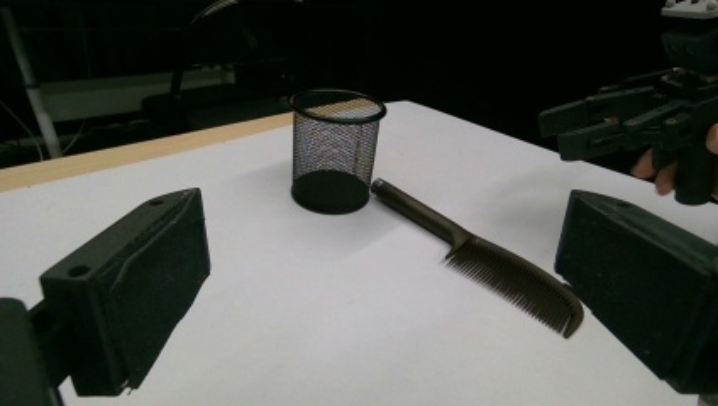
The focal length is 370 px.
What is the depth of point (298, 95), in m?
0.353
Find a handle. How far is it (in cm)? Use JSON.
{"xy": [417, 212], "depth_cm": 35.5}
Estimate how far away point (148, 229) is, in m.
0.072
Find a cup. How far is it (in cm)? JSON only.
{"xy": [327, 173], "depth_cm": 33.9}
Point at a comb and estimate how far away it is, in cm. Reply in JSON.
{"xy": [481, 261], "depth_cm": 31.9}
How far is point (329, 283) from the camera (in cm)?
28.3
